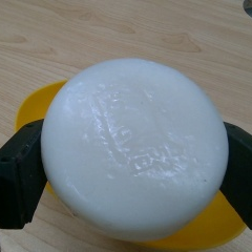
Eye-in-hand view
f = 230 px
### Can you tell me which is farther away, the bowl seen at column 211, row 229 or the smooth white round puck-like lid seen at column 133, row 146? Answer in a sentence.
Of the two, the bowl seen at column 211, row 229 and the smooth white round puck-like lid seen at column 133, row 146, the farther is the bowl.

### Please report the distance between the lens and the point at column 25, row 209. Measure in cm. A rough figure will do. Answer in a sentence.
The depth of the point at column 25, row 209 is 7 cm.

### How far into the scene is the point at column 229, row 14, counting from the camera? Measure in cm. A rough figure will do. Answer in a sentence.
In camera coordinates, the point at column 229, row 14 has a depth of 25 cm.

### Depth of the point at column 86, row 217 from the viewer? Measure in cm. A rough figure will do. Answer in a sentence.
The depth of the point at column 86, row 217 is 7 cm.

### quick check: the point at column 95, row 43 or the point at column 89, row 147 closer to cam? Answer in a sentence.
Between the point at column 95, row 43 and the point at column 89, row 147, the one closer to the camera is the point at column 89, row 147.

